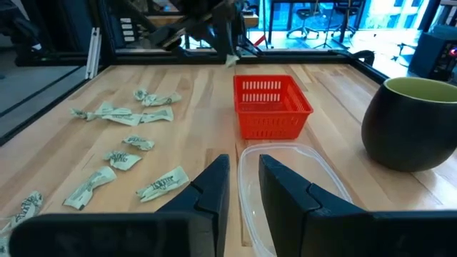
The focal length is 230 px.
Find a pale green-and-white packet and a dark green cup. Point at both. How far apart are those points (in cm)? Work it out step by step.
Pale green-and-white packet: pixel (173, 179), depth ≈ 28.3 cm
Dark green cup: pixel (410, 120), depth ≈ 26.0 cm
Offset in the image plane ≈ 28.0 cm
Depth offset = 28.3 - 26.0 = 2.3 cm
Total distance = √(offset in the image plane² + depth offset²) = √(28.0² + 2.3²) = 28.1 cm
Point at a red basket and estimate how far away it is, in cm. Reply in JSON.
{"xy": [280, 100], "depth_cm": 46.9}
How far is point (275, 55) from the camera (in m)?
0.722
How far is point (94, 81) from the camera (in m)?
0.588
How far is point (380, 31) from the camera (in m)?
3.760
